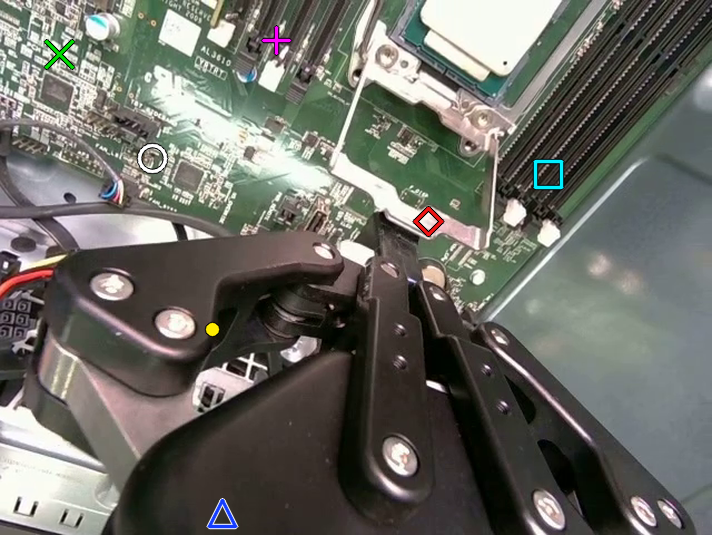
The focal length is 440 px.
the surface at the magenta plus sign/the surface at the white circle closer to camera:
The surface at the magenta plus sign
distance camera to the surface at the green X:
16.8cm
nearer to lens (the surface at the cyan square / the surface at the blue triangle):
The surface at the blue triangle
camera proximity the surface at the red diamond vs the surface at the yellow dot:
The surface at the yellow dot
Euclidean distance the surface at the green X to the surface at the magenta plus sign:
8.5cm
